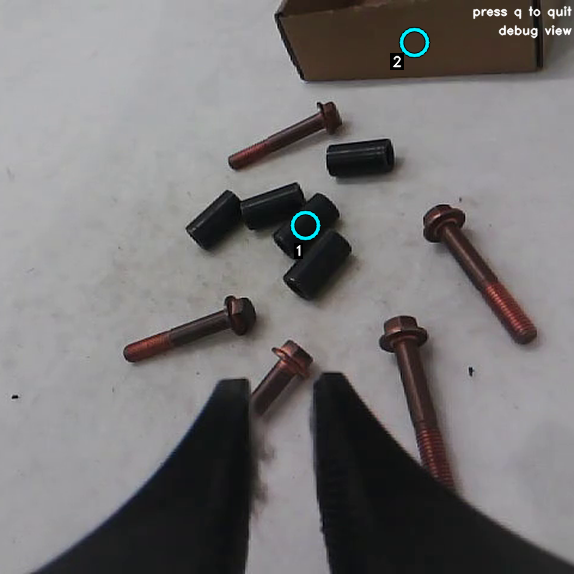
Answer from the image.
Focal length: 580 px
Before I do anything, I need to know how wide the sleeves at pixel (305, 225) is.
1.6 cm
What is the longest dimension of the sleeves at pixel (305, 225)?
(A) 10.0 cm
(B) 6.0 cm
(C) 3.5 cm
(C)
